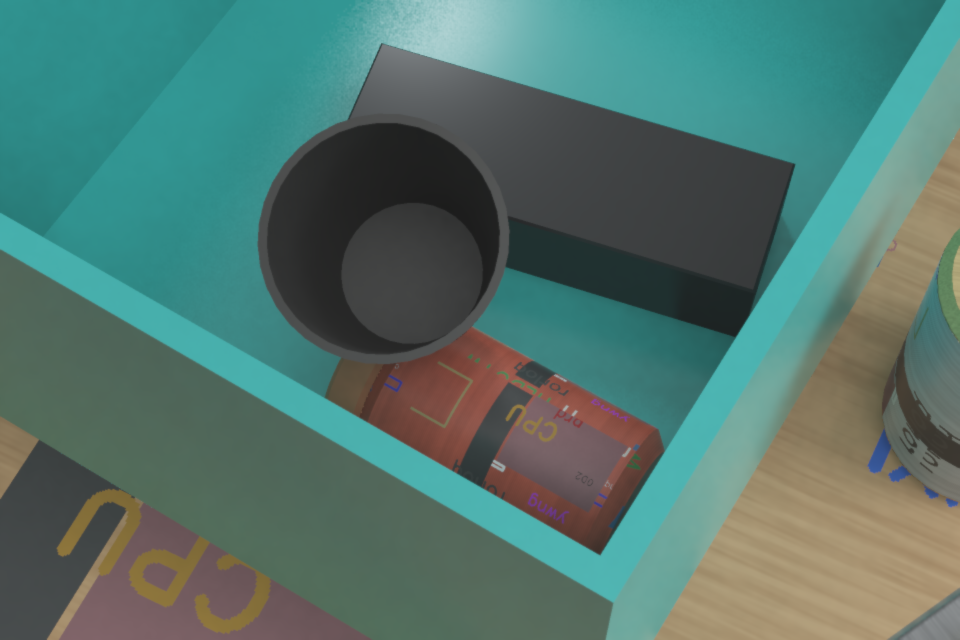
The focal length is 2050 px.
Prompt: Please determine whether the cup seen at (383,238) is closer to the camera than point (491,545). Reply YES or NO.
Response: NO

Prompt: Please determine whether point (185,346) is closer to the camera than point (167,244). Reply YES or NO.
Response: YES

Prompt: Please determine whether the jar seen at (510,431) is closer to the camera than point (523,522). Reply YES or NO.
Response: NO

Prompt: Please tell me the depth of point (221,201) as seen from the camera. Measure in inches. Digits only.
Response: 32.6

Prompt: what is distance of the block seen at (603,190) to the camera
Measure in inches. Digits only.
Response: 31.0

